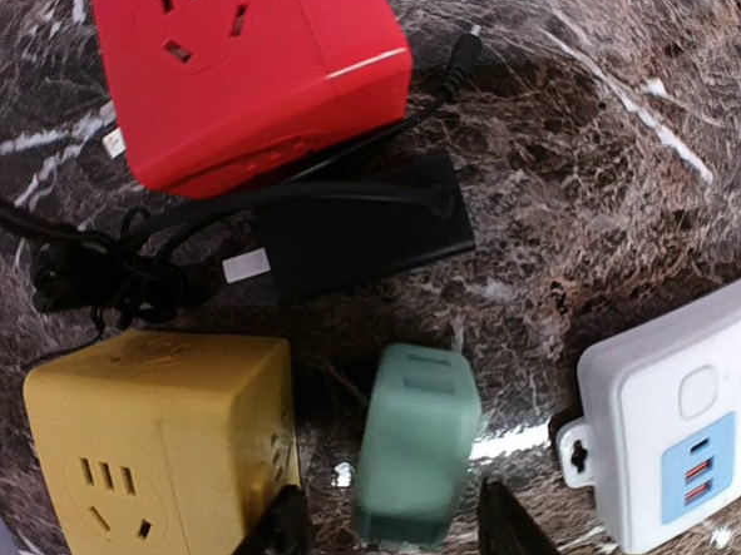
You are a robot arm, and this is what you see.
From the gripper's perspective, how far above or below its aim is the green plug located at (x=424, y=414), in metres? That's 0.021 metres up, gripper frame.
With 0.009 metres more along my pointing direction, would I still be short of the white plug located at (x=692, y=395)? Reply YES or NO. YES.
What move in the plane perpendicular to the gripper's axis makes the tool tip face the white plug located at (x=692, y=395) head-on, in metres? Shift it 0.090 metres right and 0.011 metres up.
How far forward until the jaws are level with the green plug located at (x=424, y=414), in metres? 0.011 metres ahead.
